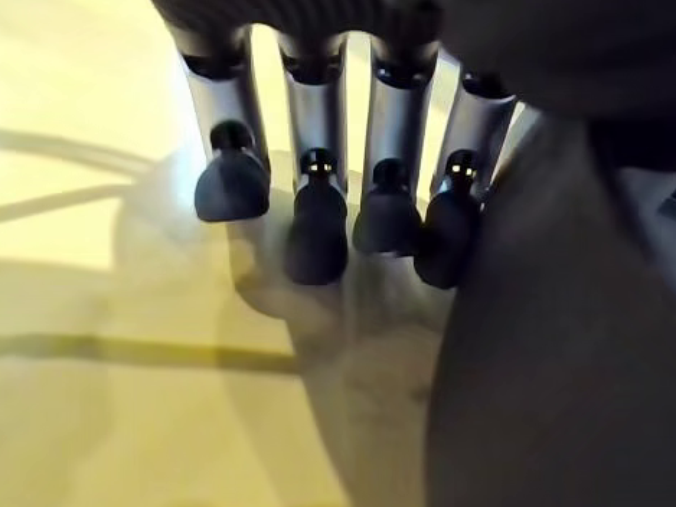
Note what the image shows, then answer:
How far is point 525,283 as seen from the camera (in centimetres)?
6.3

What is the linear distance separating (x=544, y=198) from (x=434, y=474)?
4.6 cm

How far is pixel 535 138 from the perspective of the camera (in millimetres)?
71

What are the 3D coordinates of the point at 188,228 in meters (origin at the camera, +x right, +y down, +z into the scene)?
(-0.040, -0.006, 0.122)

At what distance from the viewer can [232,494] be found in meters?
0.086

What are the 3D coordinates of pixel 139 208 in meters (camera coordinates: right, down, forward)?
(-0.053, -0.012, 0.123)

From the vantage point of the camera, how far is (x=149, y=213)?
12.3cm

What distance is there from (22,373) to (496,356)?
89mm

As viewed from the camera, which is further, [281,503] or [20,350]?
[20,350]

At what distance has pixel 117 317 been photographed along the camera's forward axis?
10.1 centimetres

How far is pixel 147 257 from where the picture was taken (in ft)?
0.372

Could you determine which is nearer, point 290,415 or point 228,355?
point 290,415

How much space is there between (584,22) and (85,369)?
10.1 cm

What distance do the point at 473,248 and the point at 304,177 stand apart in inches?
1.89

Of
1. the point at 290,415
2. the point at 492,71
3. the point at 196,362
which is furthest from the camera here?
the point at 196,362

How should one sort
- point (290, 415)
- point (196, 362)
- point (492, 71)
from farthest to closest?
point (196, 362), point (290, 415), point (492, 71)

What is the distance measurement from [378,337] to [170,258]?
0.185 ft

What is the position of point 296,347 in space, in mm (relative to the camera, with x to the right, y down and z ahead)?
(-9, 21, 96)

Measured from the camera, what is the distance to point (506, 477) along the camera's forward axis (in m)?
0.057

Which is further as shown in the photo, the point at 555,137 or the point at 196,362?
the point at 196,362

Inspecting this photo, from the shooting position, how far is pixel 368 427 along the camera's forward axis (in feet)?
0.250

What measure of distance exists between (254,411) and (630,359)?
63 mm

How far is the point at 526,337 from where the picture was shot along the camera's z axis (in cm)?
6.0
